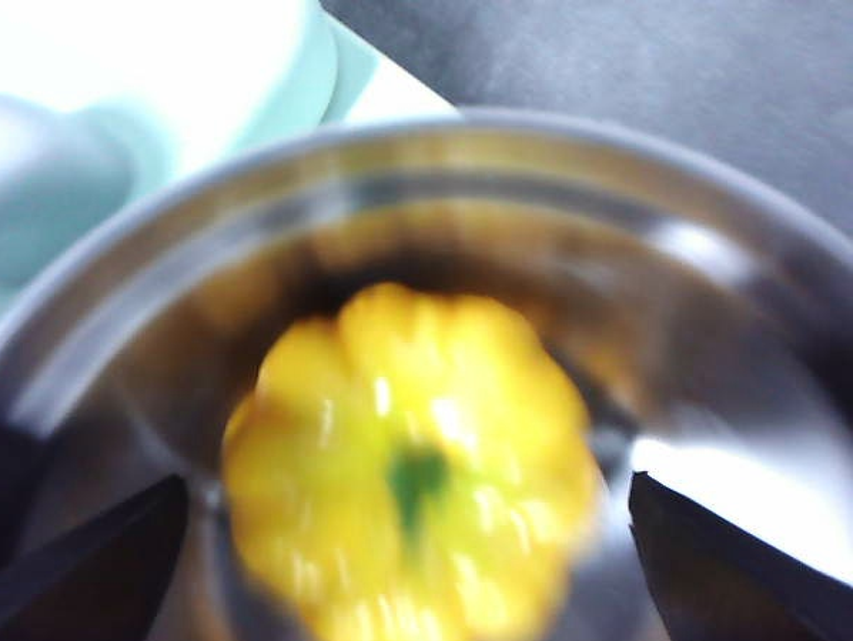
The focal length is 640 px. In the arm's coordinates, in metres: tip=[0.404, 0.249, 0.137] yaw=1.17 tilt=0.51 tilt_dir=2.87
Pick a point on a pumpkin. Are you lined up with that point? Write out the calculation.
Pumpkin: at (411, 557)
Spot straight below the gripper: (412, 495)
Offset right in the image ≈ 0.000 m
Offset up in the image ≈ -0.010 m
Image right, in the arm's axes = (cos(yaw), sin(yaw)) = (cos(1.17), sin(1.17)) = (0.390, 0.921)
Image up, in the arm's axes = (-sin(yaw), cos(yaw)) = (-0.921, 0.390)
Move = offset right · image right + offset up · image up = 0.000 · (0.390, 0.921) + (-0.010) · (-0.921, 0.390) = (0.009, -0.004) m
New position = tip + move = (0.404, 0.249) + (0.009, -0.004) = (0.413, 0.245) m
Length of the move = √(0.009² + (-0.004)²) = 0.010 m
Lined up (within 0.02 m)? 0.010 < 0.02, so yes
